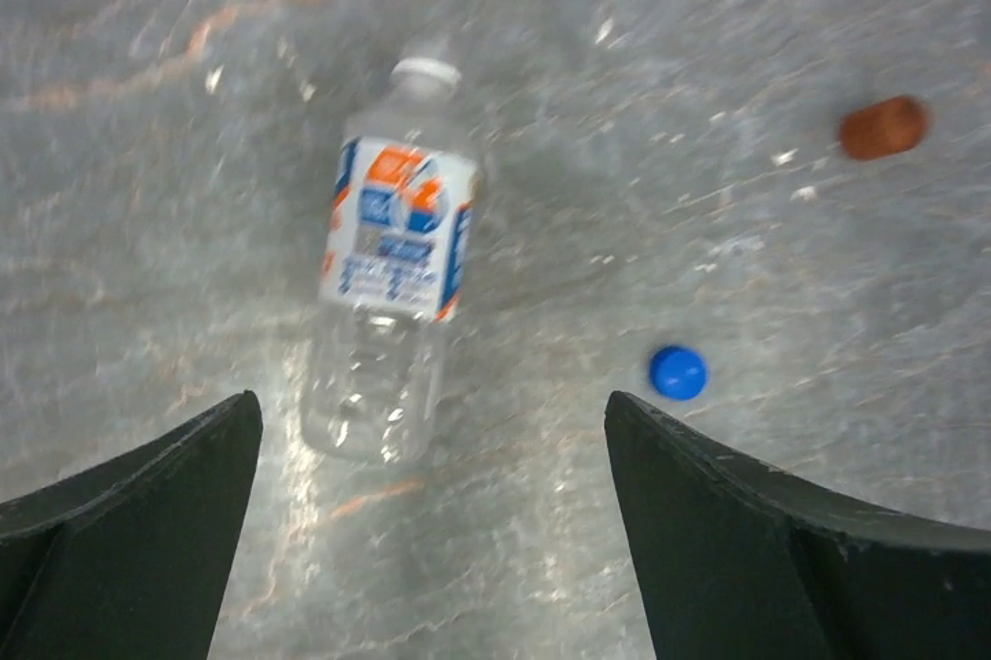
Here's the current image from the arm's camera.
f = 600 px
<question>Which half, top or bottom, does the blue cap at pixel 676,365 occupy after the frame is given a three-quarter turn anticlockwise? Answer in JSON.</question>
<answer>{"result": "bottom"}</answer>
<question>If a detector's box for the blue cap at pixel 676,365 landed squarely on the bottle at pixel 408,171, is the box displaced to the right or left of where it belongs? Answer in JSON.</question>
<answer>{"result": "left"}</answer>
